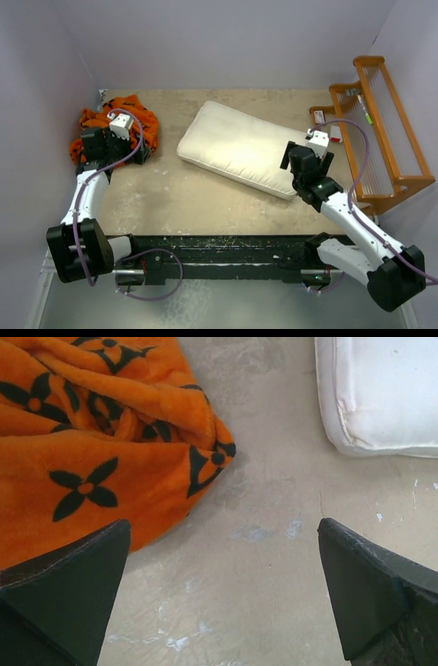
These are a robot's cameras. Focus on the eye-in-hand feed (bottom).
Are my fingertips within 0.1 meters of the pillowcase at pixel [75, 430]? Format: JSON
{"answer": false}
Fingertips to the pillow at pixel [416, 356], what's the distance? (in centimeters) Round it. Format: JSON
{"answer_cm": 21}
